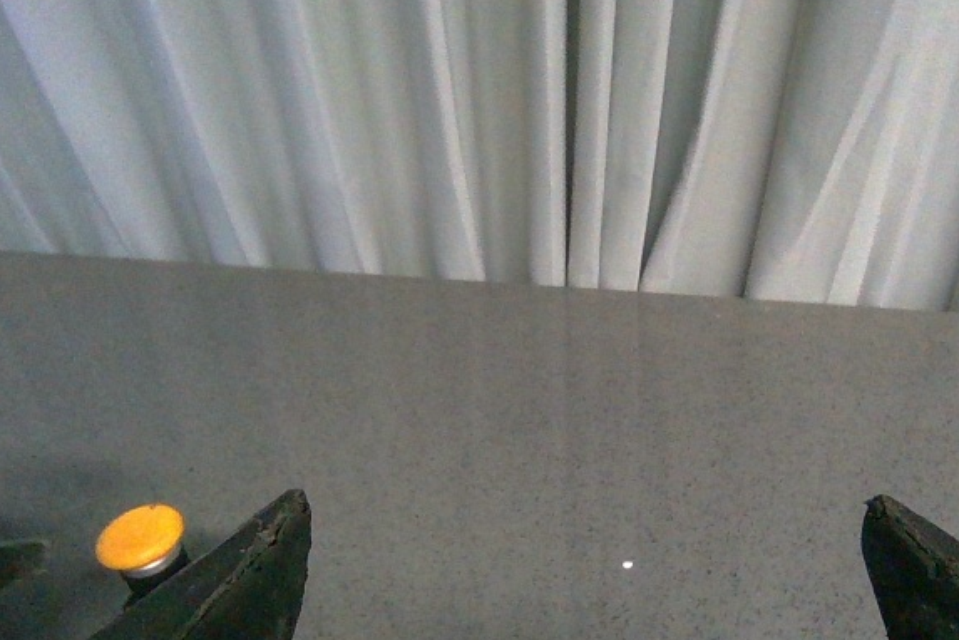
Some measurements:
**Along the hand's own axes, what displacement gets it to the yellow button? Round it.**
Left: 0.20m, down: 0.16m, forward: 0.16m.

